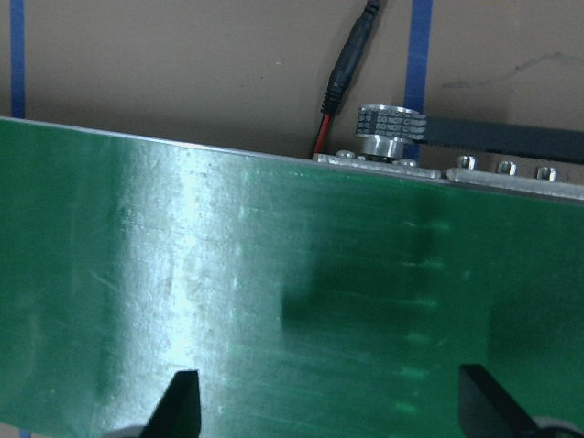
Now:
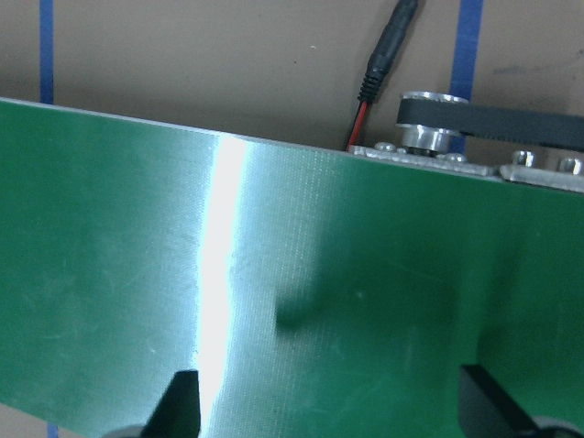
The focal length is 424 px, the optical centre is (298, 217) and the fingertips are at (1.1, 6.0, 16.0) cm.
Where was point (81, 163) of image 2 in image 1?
[57, 175]
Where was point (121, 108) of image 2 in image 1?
[95, 122]
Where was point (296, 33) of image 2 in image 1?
[262, 51]
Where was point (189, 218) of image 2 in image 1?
[168, 226]
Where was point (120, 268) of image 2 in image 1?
[98, 273]
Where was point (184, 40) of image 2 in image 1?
[155, 57]
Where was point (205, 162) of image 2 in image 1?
[182, 173]
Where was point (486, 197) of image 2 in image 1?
[436, 197]
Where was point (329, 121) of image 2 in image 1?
[295, 132]
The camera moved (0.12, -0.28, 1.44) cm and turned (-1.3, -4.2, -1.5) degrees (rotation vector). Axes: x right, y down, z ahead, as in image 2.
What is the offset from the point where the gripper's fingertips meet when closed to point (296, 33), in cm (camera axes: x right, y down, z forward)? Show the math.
In image 1: (262, 51)
Lens distortion: small
Without the rotation = (262, 51) rotated by (1.3, 4.2, 1.5) degrees = (297, 40)
Parallax in y = 40 − 33 = 7 px, too small to triangulate
Estimated depth ≈ 21.9 cm
Right of the camera = (x − centre x) × depth / focal length = (296 − 298) × 21.9 / 424 = -0.1 cm
Down from the camera = (y − centre y) × depth / focal length = (33 − 217) × 21.9 / 424 = -9.5 cm
From the fingertips = (right, down, depth) − fingertips = (-0.1, -9.5, 21.9) − (1.1, 6.0, 16.0) = (-1.2, -15.5, 5.9) cm
Between the fingers? no
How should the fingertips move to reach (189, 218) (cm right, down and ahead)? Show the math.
In image 1: (168, 226)
Lens distortion: small, but the shift is too small to rely on once the turn is undone
Estimated depth ≈ 17.5 cm
Right of the camera = (x − centre x) × depth / focal length = (189 − 298) × 17.5 / 424 = -4.5 cm
Down from the camera = (y − centre y) × depth / focal length = (218 − 217) × 17.5 / 424 = 0.0 cm
From the fingertips = (right, down, depth) − fingertips = (-4.5, 0.0, 17.5) − (1.1, 6.0, 16.0) = (-5.6, -6.0, 1.5) cm
Between the fingers? no
